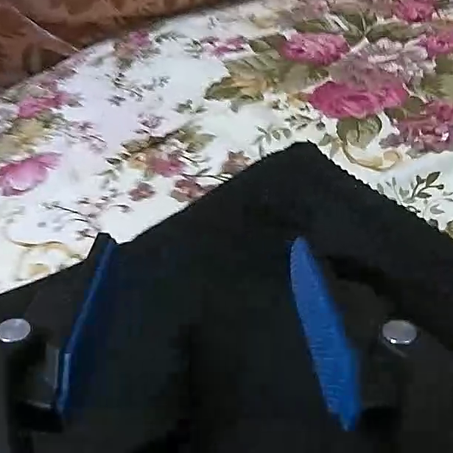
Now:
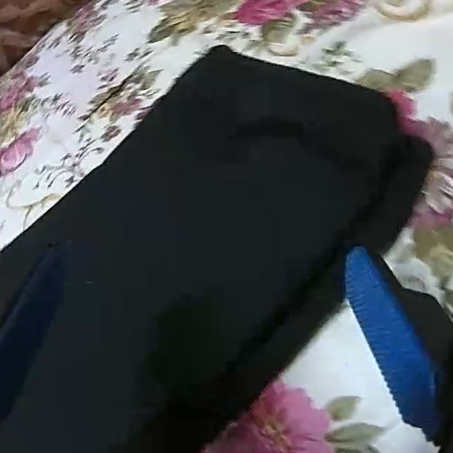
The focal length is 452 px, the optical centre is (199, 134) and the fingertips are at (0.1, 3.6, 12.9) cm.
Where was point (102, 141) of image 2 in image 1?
[130, 199]
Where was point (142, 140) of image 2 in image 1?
[186, 224]
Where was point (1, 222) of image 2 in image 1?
out of view
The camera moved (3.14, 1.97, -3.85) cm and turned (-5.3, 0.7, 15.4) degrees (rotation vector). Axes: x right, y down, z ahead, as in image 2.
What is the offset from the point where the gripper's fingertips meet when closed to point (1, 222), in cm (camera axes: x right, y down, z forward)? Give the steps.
Match in image 1: out of view, so can't triangulate
Depth ≈ 31.5 cm
Right of the camera ≈ -15.0 cm
Down from the camera ≈ 6.7 cm
From the fingertips = (right, down, depth) − fingertips = (-15.0, 6.7, 31.5) − (0.1, 3.6, 12.9) = (-15.1, 3.1, 18.6) cm
Would closing now pinch that exact spot? no
